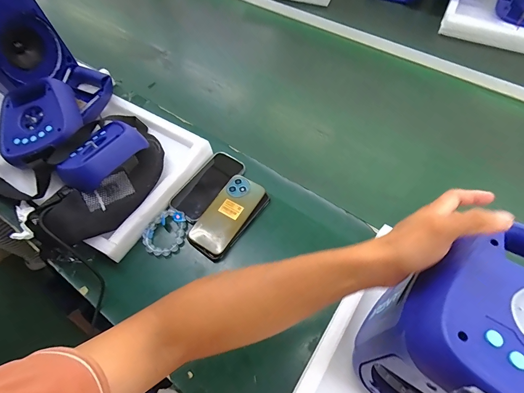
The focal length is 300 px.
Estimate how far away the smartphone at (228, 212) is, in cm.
55.1
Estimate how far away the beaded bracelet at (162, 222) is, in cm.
54.2
